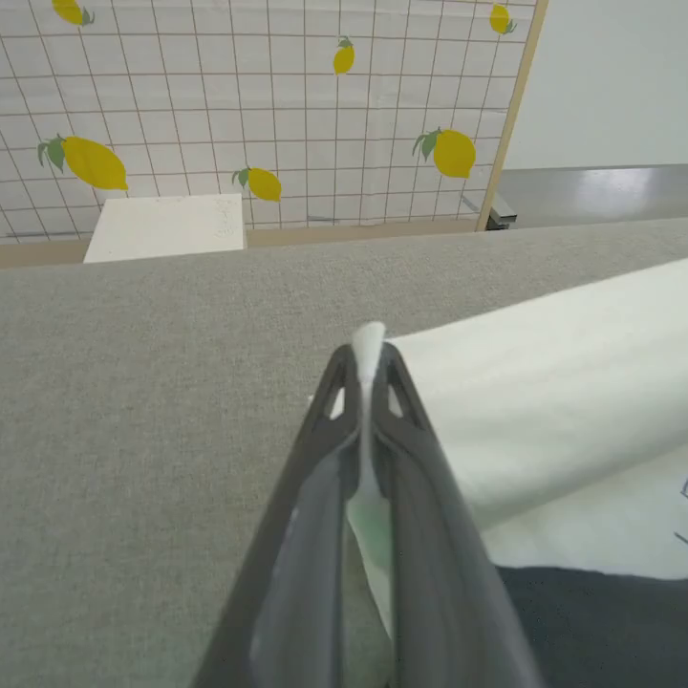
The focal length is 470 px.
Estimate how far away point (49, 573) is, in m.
0.173
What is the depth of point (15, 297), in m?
0.298
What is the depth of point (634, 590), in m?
0.181
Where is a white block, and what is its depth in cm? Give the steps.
Position in the image: (164, 227)
Opposite edges: (94, 231), (243, 219)
Size in pixels = sqrt((243 - 94)^2 + (231 - 219)^2) = 149 px
Real size: about 22.7 cm
Distance = focal length * real size / size in pixels = 470 * 22.7 / 149 = 71.6 cm
